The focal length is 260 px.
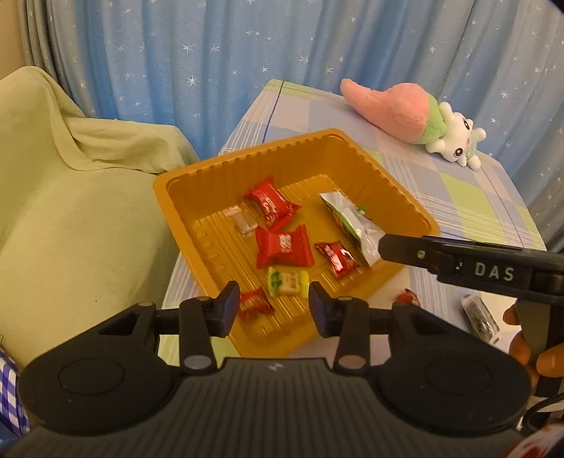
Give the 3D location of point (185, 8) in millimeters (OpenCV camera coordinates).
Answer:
(-247, -587, 508)

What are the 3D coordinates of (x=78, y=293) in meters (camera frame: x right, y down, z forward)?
(-0.512, 0.181, 0.525)

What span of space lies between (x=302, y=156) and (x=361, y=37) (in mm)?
501

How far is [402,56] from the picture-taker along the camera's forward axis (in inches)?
23.19

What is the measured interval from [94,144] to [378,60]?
98.5cm

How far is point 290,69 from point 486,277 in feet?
2.369

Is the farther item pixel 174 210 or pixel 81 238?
pixel 81 238

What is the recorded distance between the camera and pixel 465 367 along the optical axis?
48 mm

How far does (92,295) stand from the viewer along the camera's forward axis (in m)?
0.532

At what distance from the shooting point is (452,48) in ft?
1.507

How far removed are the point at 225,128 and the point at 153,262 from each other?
496 mm

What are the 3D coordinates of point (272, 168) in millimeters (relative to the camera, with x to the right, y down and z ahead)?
(-4, -70, 333)

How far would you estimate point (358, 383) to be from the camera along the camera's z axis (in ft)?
0.169

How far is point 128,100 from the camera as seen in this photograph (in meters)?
0.781

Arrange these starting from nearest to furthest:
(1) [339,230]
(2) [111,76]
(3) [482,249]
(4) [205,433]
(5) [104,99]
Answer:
(4) [205,433] → (3) [482,249] → (1) [339,230] → (2) [111,76] → (5) [104,99]

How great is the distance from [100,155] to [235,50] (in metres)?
0.597

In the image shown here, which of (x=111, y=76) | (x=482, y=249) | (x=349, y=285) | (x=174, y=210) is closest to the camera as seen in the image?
(x=482, y=249)

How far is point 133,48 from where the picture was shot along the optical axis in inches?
25.06

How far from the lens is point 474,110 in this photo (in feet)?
2.012

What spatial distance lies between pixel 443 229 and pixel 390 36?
1.968ft

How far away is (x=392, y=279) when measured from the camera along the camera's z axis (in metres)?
0.301

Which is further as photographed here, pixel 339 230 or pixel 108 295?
pixel 108 295
